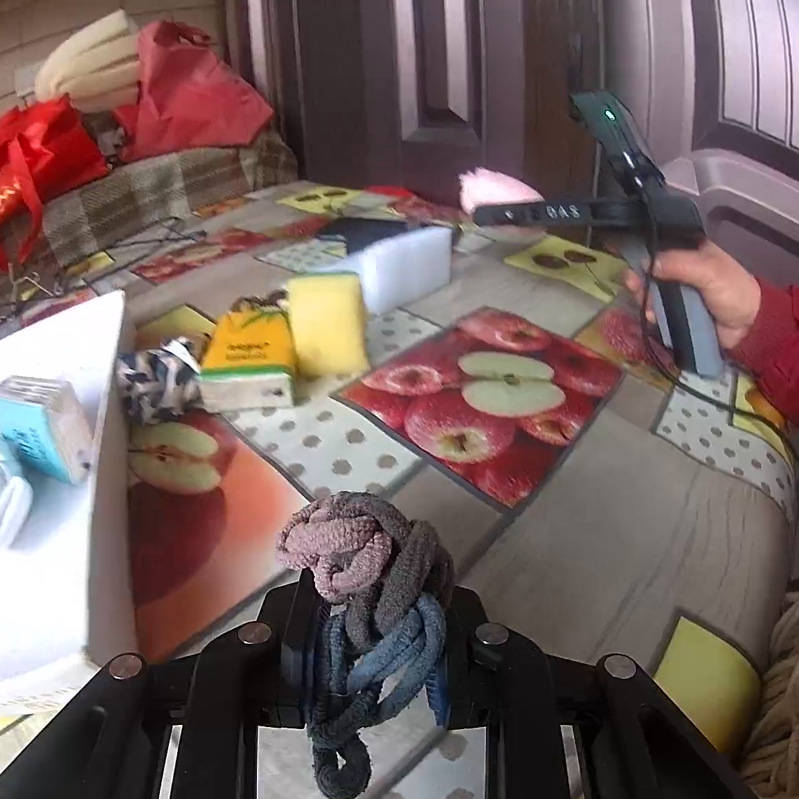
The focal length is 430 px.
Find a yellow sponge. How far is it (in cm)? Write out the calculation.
Location: (327, 322)
Edge pixels: (291, 329), (365, 322)
Span in pixels = sqrt((365 - 291)^2 + (329 - 322)^2) = 74 px
Real span: about 4.2 cm
Depth = focal length * real span / span in pixels = 430 * 4.2 / 74 = 24.4 cm
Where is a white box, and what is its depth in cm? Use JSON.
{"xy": [112, 416], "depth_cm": 18.4}
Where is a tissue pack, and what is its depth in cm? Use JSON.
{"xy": [39, 430], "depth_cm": 16.5}
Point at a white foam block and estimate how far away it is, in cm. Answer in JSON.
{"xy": [410, 267], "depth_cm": 29.6}
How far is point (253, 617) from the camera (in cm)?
14.7
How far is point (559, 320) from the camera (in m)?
0.298
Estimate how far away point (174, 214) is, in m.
0.662
